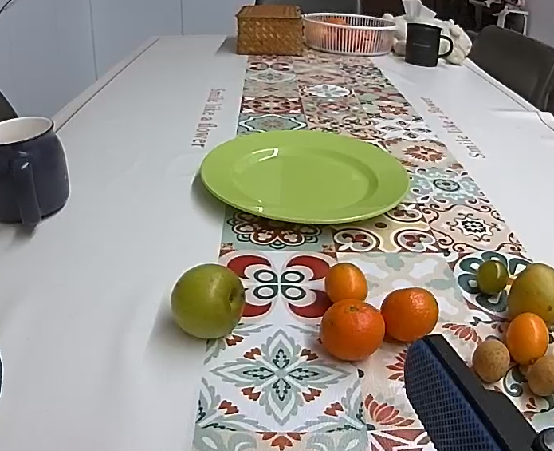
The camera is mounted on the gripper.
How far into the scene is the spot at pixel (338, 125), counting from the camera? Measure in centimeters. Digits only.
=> 70.1
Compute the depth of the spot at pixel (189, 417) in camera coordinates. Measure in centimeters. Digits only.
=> 26.7
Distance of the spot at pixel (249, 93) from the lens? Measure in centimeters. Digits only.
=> 83.0
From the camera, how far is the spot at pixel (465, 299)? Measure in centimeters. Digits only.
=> 37.1
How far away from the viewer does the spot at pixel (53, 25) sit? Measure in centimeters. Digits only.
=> 161.3
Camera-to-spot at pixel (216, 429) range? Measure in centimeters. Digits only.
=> 26.2
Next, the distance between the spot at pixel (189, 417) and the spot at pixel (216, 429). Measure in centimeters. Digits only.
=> 1.8
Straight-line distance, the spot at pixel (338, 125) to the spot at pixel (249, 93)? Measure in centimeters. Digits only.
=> 20.6
